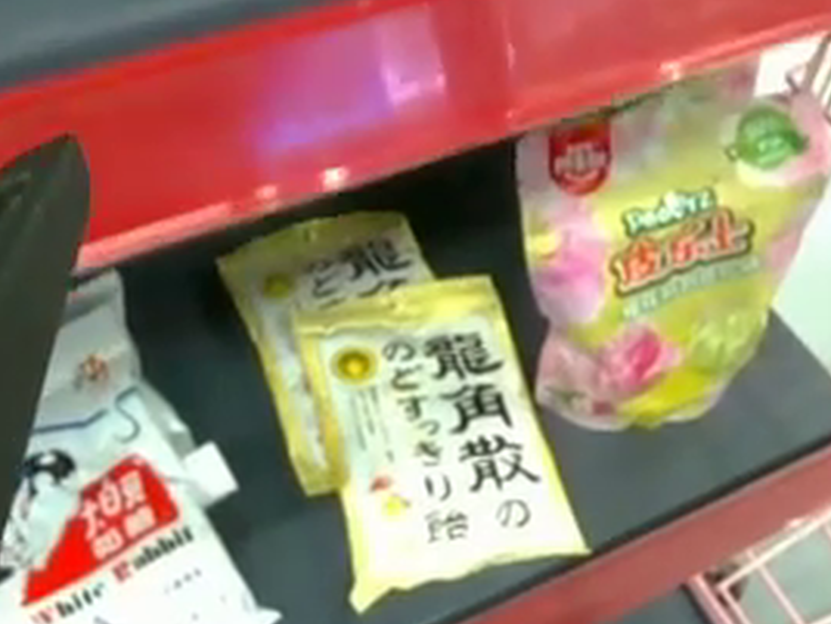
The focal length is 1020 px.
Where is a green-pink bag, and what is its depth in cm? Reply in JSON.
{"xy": [680, 268], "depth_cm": 55.7}
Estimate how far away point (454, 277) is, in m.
0.687
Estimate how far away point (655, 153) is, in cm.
53.2
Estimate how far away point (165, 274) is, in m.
0.698
